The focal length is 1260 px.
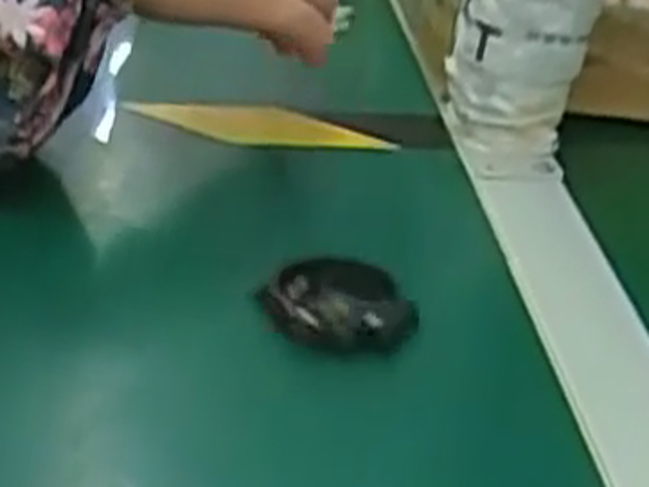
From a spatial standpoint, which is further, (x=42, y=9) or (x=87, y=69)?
(x=87, y=69)

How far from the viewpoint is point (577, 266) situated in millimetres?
625

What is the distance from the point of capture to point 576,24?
56.1 centimetres

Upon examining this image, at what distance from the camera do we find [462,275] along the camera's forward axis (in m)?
0.59

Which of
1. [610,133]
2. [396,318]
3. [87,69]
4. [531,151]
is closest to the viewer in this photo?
[396,318]

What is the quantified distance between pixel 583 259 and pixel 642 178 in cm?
6.4

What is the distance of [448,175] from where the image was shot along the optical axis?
0.60m

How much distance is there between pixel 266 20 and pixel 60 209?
0.12 metres

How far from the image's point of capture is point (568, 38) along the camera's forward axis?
1.846 ft

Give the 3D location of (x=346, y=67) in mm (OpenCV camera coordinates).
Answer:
(11, -93, 681)

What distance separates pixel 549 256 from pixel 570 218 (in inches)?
1.06

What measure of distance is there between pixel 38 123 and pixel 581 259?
277mm

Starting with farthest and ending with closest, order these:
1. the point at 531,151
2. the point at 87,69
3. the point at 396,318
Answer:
the point at 531,151
the point at 87,69
the point at 396,318

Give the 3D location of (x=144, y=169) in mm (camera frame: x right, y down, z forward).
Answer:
(-86, -35, 598)

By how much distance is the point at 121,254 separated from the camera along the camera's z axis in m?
0.60

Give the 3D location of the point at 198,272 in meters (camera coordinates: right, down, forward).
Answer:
(-0.060, 0.014, 0.599)

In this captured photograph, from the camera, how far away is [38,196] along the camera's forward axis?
51.6 cm

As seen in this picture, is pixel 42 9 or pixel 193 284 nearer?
pixel 42 9

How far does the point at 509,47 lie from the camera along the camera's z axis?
1.830 ft

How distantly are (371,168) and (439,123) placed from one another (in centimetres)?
5.0

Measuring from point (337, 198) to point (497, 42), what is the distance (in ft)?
0.34

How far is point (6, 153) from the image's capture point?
49.0 cm

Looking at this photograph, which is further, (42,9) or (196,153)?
(196,153)
